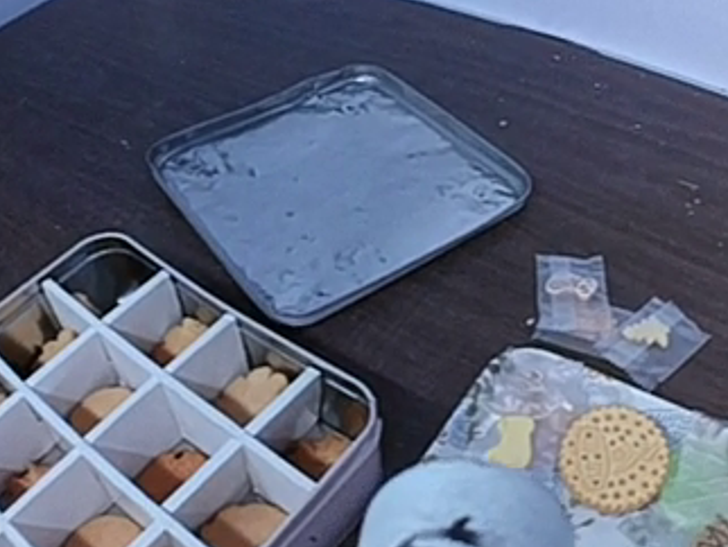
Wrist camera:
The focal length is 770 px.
So how far away from us is the spot at pixel <197, 89> in this picture (mm)? Just the number.
562
Which is the more distant of the spot at pixel <582, 96> and the spot at pixel <697, 281>?
spot at pixel <582, 96>
Guess how far the spot at pixel <430, 455> is from the lens. Use mm. Just the number.
322
I'm trying to tell which is farther from the camera, the spot at pixel <724, 59> or the spot at pixel <480, 435>.
spot at pixel <724, 59>
What's the depth of the spot at pixel <96, 37> in this frame (mm)? Just the number.
639
Compute the norm of the vector from the spot at pixel <724, 59> to the spot at pixel <430, 455>. Use mm. Just the number.
422
